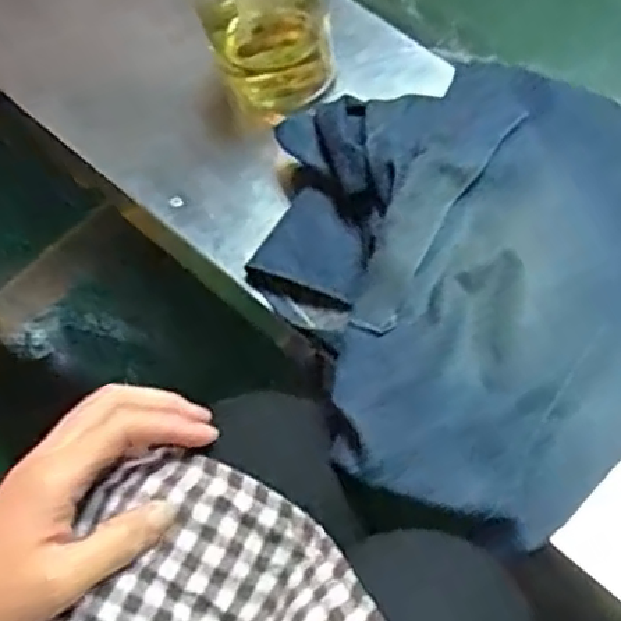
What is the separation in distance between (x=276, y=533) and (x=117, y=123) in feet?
1.278

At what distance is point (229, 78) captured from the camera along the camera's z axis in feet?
2.070

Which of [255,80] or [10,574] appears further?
[255,80]

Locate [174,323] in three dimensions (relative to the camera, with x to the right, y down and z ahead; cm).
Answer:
(-21.7, 1.9, 142.2)

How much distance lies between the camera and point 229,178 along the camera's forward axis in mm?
618

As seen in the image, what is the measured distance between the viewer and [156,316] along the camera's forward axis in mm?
1425

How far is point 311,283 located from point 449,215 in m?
0.100

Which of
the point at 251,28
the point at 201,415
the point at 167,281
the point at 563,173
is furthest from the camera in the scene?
the point at 167,281

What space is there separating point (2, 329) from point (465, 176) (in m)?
1.102

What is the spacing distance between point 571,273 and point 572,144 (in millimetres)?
103

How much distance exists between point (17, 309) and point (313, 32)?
980mm

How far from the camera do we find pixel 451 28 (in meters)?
0.679

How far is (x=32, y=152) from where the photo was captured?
1.482 m

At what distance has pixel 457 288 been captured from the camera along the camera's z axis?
47.2 cm

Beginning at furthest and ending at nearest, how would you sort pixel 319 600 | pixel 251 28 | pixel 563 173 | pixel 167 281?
pixel 167 281 → pixel 251 28 → pixel 563 173 → pixel 319 600

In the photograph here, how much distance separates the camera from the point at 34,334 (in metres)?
1.422

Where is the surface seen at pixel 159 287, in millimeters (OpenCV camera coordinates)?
(-242, -41, 1424)

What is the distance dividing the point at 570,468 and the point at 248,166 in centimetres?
31.6

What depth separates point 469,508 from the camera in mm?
447

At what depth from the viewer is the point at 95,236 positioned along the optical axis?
142.9 centimetres

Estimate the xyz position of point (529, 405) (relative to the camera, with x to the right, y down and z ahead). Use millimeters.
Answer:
(125, 54, 456)

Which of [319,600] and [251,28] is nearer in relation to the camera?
[319,600]
